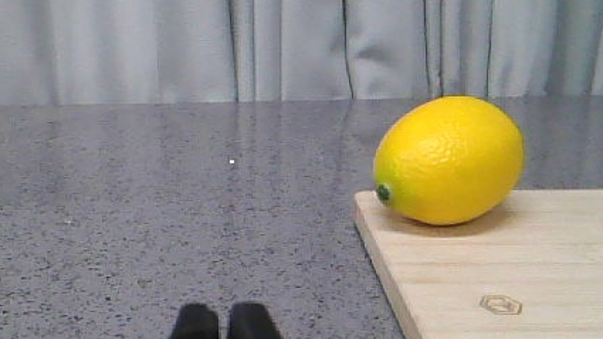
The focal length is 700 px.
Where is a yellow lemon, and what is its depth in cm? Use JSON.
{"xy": [447, 160], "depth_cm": 35.0}
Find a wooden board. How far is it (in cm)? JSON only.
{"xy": [537, 309], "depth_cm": 29.8}
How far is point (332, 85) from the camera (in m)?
0.747
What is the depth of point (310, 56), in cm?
72.8
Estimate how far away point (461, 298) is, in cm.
30.7
